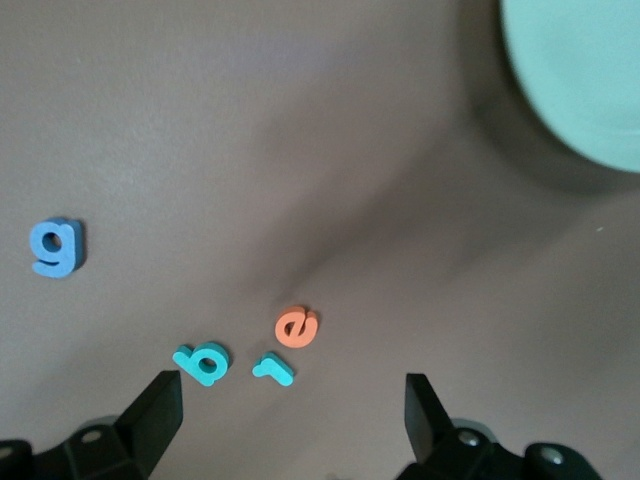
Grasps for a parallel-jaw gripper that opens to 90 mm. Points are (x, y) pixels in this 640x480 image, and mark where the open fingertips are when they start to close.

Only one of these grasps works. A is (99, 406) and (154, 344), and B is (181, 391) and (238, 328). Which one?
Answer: B

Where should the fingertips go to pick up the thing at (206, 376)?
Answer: [[179, 378], [230, 334]]

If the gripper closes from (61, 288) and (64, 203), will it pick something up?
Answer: Yes

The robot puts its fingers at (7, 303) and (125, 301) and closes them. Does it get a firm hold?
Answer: No

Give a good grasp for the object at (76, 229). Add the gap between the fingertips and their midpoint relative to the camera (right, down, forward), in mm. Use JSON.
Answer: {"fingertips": [[15, 241], [102, 251]], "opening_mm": 47, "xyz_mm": [-149, 3, 217]}

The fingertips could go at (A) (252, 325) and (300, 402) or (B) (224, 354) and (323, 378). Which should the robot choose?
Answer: A

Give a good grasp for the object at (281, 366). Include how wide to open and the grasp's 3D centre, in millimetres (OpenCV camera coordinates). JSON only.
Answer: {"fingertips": [[255, 339], [296, 391]], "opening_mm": 49, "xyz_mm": [-30, 81, 252]}

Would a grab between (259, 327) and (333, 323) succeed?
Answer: Yes

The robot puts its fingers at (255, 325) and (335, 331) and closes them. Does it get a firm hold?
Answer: Yes

